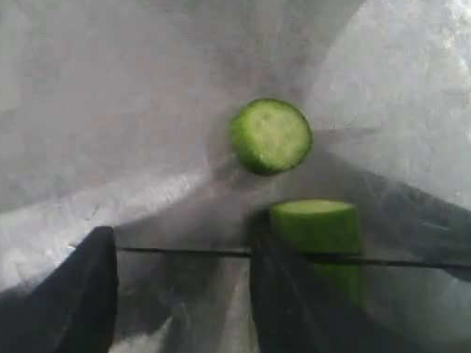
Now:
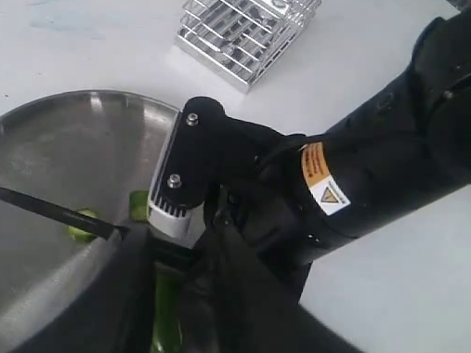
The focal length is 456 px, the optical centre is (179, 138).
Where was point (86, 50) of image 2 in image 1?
out of view
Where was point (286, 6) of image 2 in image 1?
out of view
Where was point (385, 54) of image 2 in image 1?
out of view
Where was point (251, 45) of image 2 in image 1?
out of view
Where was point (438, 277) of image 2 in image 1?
out of view
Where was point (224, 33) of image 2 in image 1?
out of view
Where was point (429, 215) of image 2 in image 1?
out of view
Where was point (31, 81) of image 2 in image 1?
out of view
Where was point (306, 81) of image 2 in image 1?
out of view
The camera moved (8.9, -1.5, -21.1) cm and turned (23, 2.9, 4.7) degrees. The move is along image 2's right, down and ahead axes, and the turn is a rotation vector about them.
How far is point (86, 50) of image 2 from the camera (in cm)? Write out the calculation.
Match in image 1: out of view, so can't triangulate
Depth by eye ≈ 48.4 cm
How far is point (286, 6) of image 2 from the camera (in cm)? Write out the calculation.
Match in image 1: out of view, so can't triangulate
Depth by eye ≈ 58.6 cm
